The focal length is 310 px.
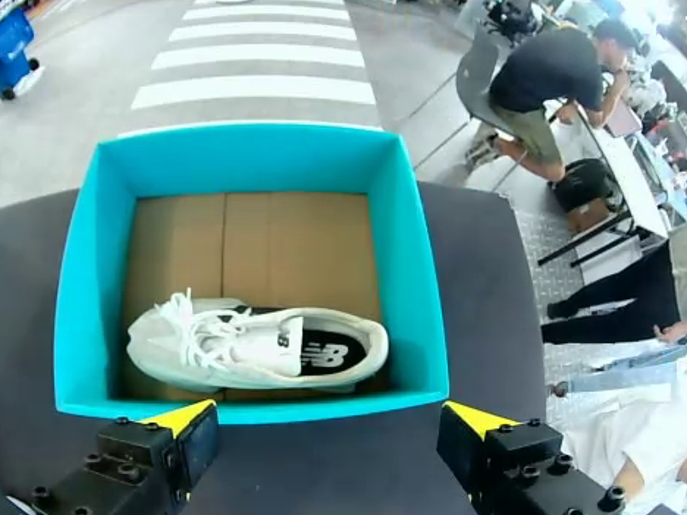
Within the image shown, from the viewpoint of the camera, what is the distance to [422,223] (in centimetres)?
31.5

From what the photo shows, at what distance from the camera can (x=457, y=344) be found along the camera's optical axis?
1.406 ft

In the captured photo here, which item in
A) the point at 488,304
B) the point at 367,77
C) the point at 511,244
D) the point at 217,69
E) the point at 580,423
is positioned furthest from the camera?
the point at 367,77

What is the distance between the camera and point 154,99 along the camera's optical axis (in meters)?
1.44

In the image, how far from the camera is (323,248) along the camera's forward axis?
1.391 feet

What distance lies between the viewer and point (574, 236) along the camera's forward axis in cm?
177.6

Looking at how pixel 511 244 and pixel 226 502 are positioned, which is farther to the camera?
pixel 511 244

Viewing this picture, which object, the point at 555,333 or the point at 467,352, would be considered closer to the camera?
the point at 467,352

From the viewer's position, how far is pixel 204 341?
26.9 centimetres

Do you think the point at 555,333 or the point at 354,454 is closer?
the point at 354,454

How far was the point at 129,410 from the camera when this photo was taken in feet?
0.63

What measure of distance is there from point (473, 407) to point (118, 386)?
0.50 metres

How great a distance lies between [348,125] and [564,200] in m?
1.61

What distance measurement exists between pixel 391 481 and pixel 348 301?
0.840 feet

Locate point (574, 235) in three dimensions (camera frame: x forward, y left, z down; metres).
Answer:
(1.776, -1.664, -0.215)

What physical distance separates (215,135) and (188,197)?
5.18 inches

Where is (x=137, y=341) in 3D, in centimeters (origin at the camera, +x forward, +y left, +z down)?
(27.1, 22.3, 8.4)

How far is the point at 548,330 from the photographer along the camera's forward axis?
134.4cm

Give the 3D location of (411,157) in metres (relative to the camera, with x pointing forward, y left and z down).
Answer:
(1.632, -0.378, -0.559)

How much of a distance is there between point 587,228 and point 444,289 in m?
1.96

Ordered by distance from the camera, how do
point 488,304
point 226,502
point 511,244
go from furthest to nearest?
point 511,244, point 488,304, point 226,502

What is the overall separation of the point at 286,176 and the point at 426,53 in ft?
8.49

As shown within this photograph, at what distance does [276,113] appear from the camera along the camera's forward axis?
1.54 meters
